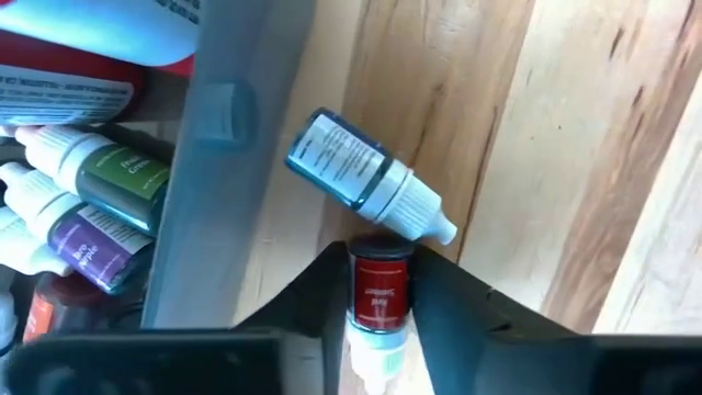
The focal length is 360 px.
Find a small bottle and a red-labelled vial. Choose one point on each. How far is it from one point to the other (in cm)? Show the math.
Small bottle: at (337, 158), depth ≈ 7.7 cm
Red-labelled vial: at (381, 251), depth ≈ 8.7 cm
Gap in the image plane ≈ 2.4 cm
Depth gap = 8.7 - 7.7 = 1.0 cm
Straight-line distance = √(gap in the image plane² + depth gap²) = √(2.4² + 1.0²) = 2.6 cm
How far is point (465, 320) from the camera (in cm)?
6.8
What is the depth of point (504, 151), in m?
0.09
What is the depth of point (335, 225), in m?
0.10
